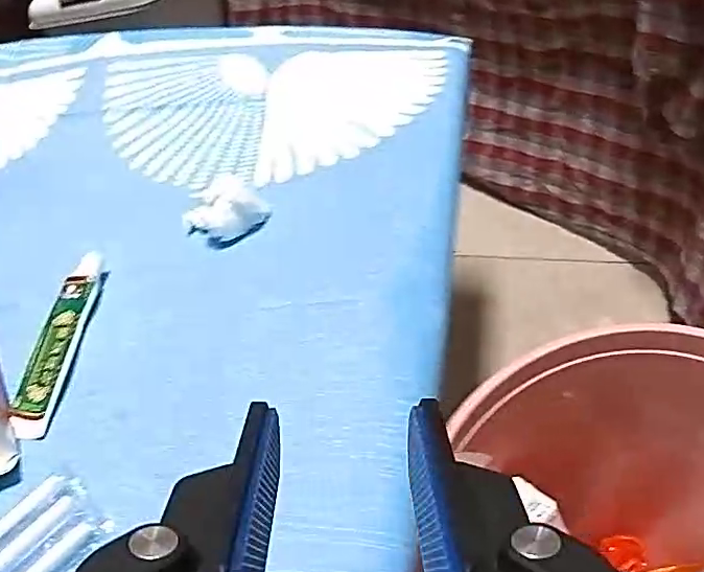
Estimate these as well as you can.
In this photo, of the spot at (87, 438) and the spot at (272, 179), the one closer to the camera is the spot at (87, 438).
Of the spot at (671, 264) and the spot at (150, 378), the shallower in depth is the spot at (150, 378).
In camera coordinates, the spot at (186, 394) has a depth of twenty-seven centimetres.
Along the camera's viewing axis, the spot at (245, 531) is eight centimetres out.
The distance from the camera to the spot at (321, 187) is thirty-seven centimetres.
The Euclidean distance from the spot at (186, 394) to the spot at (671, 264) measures fifty-seven centimetres.
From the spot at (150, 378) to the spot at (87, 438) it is four centimetres.
